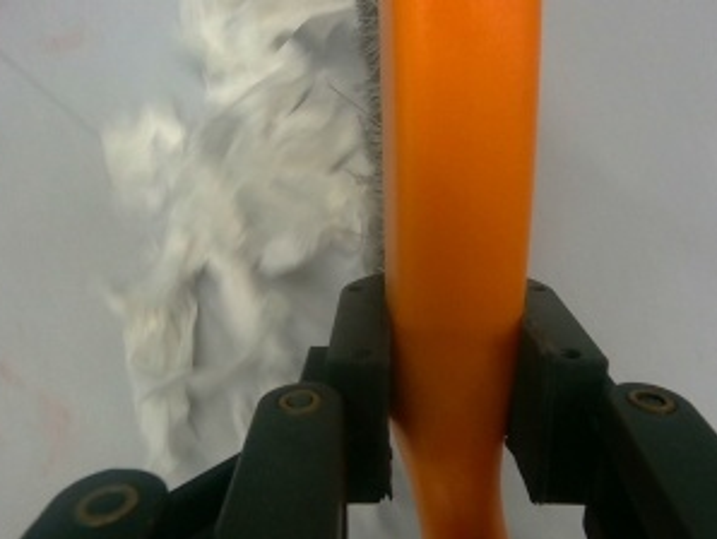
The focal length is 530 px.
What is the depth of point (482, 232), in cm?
7.9
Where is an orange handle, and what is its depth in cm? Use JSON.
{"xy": [458, 44], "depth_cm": 7.3}
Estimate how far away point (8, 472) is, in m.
0.19
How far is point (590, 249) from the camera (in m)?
0.15
